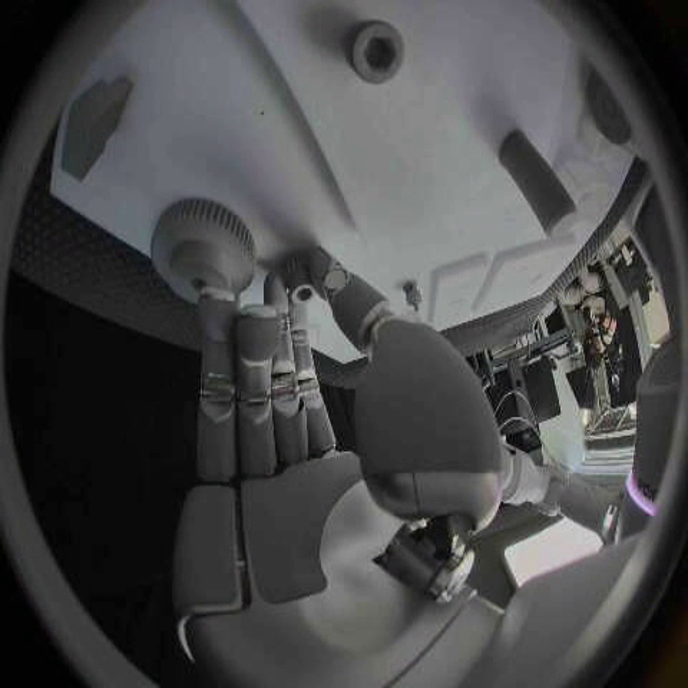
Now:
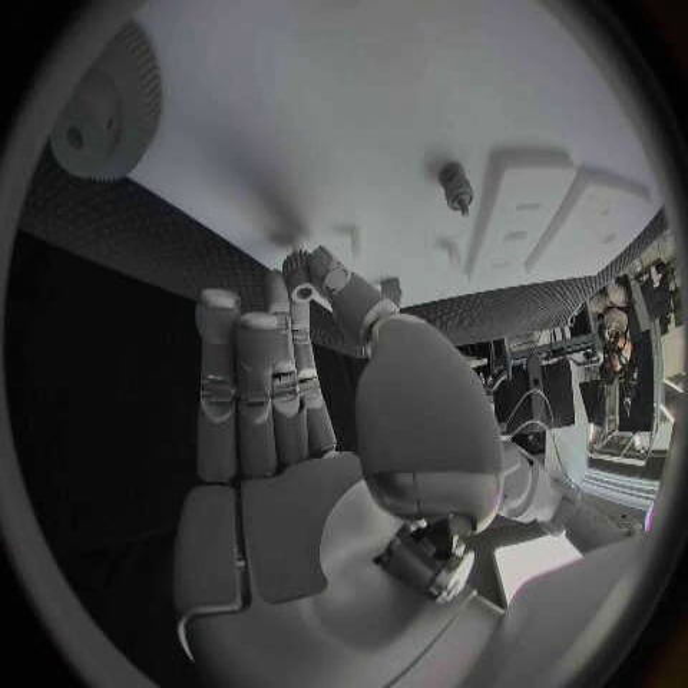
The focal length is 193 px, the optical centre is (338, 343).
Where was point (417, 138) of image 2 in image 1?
[390, 275]
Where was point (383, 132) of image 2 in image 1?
[372, 276]
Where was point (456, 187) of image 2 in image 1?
[412, 295]
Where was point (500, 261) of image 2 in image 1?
[453, 312]
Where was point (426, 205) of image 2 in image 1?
[396, 298]
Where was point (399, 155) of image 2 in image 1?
[380, 283]
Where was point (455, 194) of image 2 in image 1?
[411, 300]
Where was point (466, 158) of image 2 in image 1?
[418, 276]
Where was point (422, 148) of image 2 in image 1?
[392, 278]
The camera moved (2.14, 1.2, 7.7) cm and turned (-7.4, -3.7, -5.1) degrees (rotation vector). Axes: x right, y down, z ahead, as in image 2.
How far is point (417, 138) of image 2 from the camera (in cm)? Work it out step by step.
Same point in image 1: (390, 275)
Lens distortion: too large to triangulate
Estimated depth: about 6.0 cm
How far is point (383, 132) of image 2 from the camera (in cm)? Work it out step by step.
Same point in image 1: (372, 276)
Lens distortion: too large to triangulate
Estimated depth: about 6.0 cm
